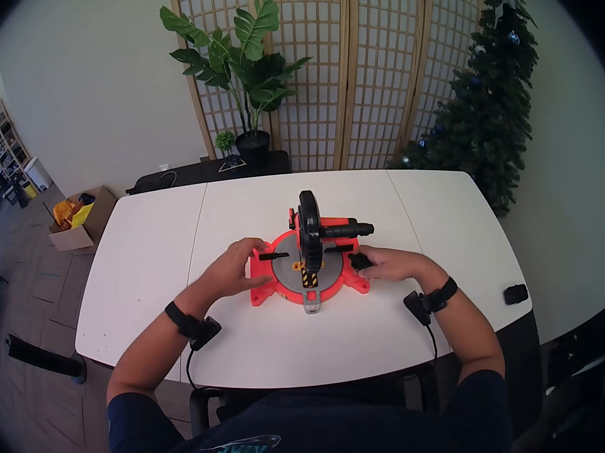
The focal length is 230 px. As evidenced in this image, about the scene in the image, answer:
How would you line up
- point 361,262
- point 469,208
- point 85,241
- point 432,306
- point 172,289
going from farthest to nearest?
point 85,241 → point 469,208 → point 172,289 → point 361,262 → point 432,306

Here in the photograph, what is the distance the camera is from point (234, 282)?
379 mm

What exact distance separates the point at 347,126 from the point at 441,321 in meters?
1.163

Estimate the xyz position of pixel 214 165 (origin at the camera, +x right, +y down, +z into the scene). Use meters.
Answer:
(-0.515, -0.365, 1.275)

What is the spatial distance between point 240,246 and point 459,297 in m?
0.403

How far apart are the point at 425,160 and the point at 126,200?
1.389 meters

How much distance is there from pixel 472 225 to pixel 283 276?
604 mm

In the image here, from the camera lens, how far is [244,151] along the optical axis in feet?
3.848

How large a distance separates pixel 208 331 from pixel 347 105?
120.8 centimetres

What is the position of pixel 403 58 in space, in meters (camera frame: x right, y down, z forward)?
(0.548, -0.893, 0.903)

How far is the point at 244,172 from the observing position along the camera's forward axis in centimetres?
115.8

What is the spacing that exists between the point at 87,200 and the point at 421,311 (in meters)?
2.238

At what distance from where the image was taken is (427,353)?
1.279ft

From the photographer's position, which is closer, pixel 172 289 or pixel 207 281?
pixel 207 281

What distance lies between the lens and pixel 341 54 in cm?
89.3

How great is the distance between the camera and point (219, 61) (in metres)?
0.778

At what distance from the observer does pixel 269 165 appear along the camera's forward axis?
1237mm

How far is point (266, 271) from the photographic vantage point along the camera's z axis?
482 millimetres

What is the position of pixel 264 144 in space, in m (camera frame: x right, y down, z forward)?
(-0.196, -0.431, 1.154)

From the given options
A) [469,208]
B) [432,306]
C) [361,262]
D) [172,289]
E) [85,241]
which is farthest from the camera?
[85,241]

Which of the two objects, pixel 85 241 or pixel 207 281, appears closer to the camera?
pixel 207 281

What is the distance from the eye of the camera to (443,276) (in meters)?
0.343

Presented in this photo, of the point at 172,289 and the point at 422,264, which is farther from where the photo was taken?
the point at 172,289
